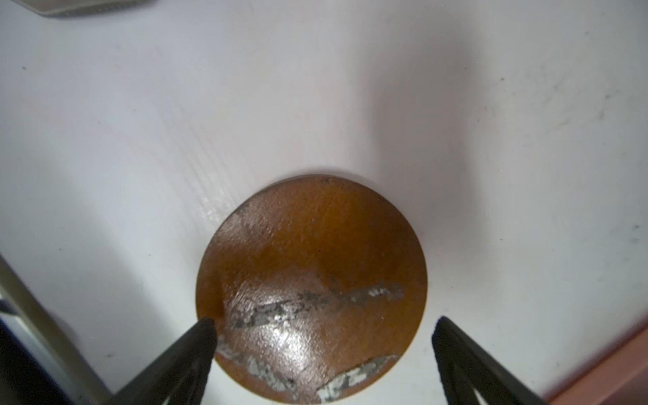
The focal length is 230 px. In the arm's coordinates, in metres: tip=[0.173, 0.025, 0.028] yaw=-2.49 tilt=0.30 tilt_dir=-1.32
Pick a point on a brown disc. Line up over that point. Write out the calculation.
Brown disc: pixel (311, 289)
Spot straight below the gripper: (316, 302)
Offset right in the picture ≈ -0.002 m
Offset up in the picture ≈ 0.007 m
Picture right, in the arm's axes = (cos(yaw), sin(yaw)) = (cos(-2.49), sin(-2.49)) = (-0.795, -0.606)
Picture up, in the arm's axes = (-sin(yaw), cos(yaw)) = (0.606, -0.795)
Move = offset right × picture right + offset up × picture up = -0.002 × (-0.795, -0.606) + 0.007 × (0.606, -0.795) = (0.006, -0.004) m
New position = tip + move = (0.173, 0.025) + (0.006, -0.004) = (0.179, 0.021) m
Distance to move = √(0.006² + (-0.004)²) = 0.007 m
Already lined up (within 0.02 m)? 0.007 < 0.02, so yes
